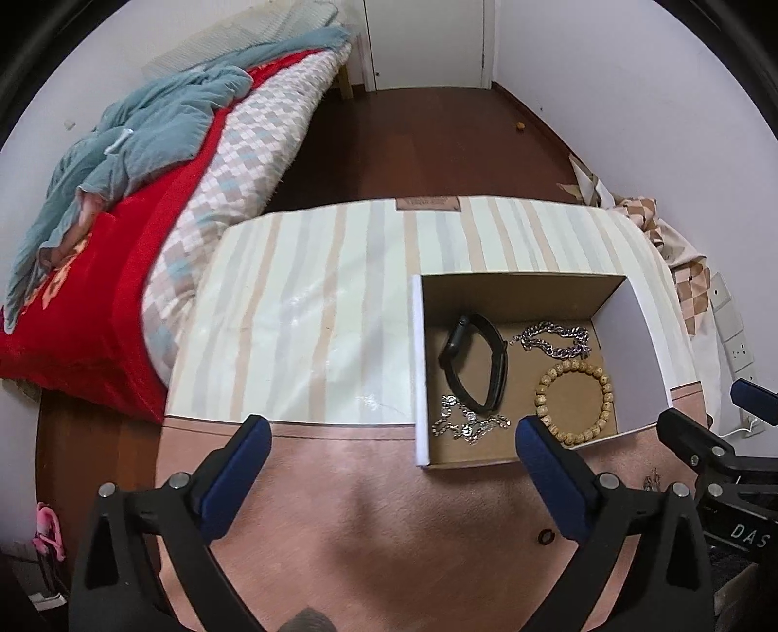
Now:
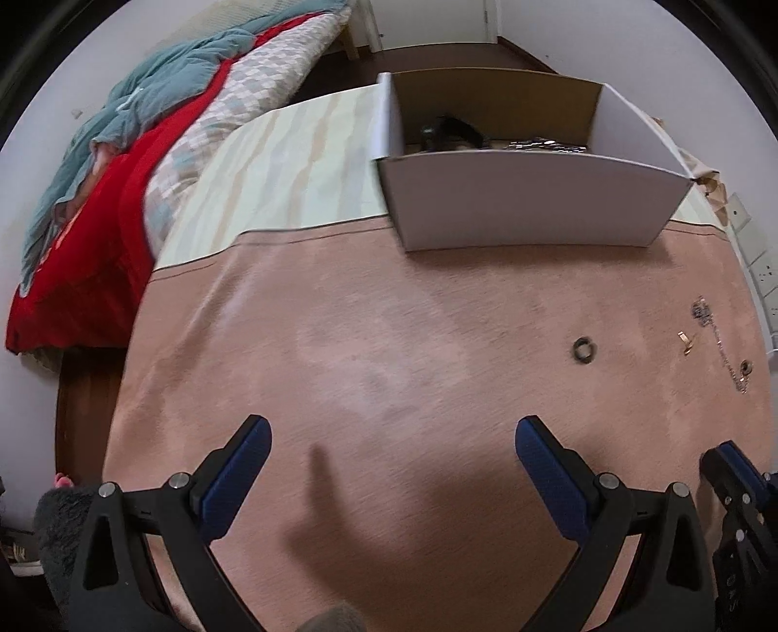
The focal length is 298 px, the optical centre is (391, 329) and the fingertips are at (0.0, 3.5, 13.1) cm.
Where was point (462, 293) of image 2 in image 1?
[465, 504]
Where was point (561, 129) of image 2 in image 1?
[571, 309]
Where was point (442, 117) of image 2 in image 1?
[464, 320]
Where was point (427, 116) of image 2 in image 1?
[450, 313]
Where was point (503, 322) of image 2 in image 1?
[491, 524]
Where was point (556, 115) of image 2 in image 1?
[569, 303]
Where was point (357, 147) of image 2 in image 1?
[373, 326]
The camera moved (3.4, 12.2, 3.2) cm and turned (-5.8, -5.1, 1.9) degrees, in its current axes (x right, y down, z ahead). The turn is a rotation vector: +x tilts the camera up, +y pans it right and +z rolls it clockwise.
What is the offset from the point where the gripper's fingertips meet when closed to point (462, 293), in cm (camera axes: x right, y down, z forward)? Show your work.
In image 1: (465, 504)
Lens distortion: too large to triangulate
Estimated depth ≈ 15.4 cm
Right of the camera = (x - centre x) × depth / focal length = (462 - 391) × 15.4 / 298 = 3.7 cm
Down from the camera = (y - centre y) × depth / focal length = (293 - 329) × 15.4 / 298 = -1.9 cm
Offset = (right, down, depth) - fingertips = (3.7, -1.9, 15.4) - (0.0, 3.5, 13.1) = (3.7, -5.4, 2.3) cm
Would the fingertips close on that exact spot? no
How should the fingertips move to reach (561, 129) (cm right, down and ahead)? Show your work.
In image 1: (571, 309)
Lens distortion: too large to triangulate
Estimated depth ≈ 17.3 cm
Right of the camera ≈ 13.9 cm
Down from the camera ≈ -16.5 cm
Offset = (right, down, depth) - fingertips = (13.9, -16.5, 17.3) - (0.0, 3.5, 13.1) = (13.9, -20.0, 4.2) cm
Would the fingertips close on that exact spot? no
